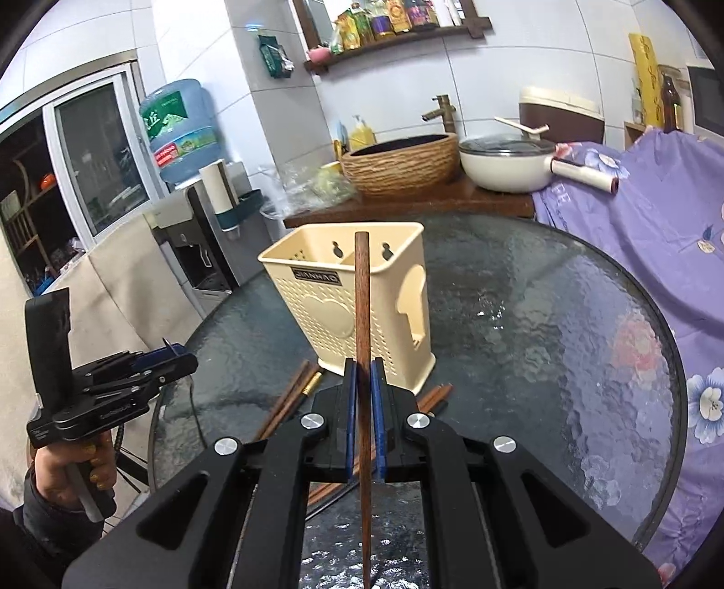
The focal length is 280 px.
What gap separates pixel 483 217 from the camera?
0.56 metres

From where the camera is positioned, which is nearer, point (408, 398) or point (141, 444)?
point (408, 398)

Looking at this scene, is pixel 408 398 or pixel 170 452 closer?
pixel 408 398

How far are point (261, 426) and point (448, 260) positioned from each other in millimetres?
378

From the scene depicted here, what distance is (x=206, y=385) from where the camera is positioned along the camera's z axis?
0.36m

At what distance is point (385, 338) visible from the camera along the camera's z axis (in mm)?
226

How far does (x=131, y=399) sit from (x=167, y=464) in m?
0.21

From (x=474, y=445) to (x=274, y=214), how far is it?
1.00m

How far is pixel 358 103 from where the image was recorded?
996 millimetres

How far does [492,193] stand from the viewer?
658mm

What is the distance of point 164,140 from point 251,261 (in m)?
0.59

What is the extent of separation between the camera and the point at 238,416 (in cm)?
30.1

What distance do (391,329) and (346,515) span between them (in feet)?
0.55

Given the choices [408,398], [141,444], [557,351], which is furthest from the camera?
[141,444]

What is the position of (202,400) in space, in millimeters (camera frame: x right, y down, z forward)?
(-228, 151, 335)

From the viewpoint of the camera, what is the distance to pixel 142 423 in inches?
32.96

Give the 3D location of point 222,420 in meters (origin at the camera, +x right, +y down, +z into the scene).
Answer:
(-0.177, 0.160, 0.300)

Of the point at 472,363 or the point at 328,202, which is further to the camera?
the point at 328,202

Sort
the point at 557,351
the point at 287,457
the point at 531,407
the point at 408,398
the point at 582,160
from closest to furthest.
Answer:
the point at 287,457 → the point at 408,398 → the point at 531,407 → the point at 557,351 → the point at 582,160

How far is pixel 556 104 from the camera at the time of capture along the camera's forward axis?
0.53m

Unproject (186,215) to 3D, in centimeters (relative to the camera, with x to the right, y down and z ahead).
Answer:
(-59.6, -26.6, 79.4)

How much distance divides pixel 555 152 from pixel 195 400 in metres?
0.91

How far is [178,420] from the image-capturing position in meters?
0.31
